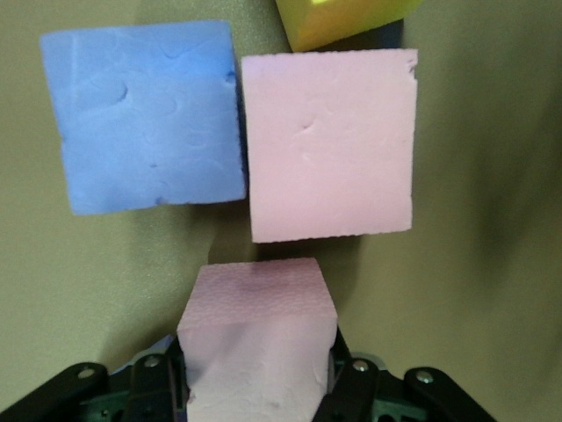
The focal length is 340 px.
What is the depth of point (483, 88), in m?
0.18
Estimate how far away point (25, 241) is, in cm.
17.2
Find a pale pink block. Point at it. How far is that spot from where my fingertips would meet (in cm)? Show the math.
Where the fingertips would meet: at (262, 343), depth ≈ 16.4 cm
Pale pink block: at (330, 116), depth ≈ 11.5 cm
Ahead = object depth - fingertip depth = 11.5 - 16.4 = -4.9 cm
Right of the fingertips ≈ 2.6 cm
Down from the fingertips ≈ -9.5 cm
Distance = √(ahead² + right² + down²) = √((-4.9)² + 2.6² + (-9.5)²) = 11.0 cm
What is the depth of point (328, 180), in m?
0.12
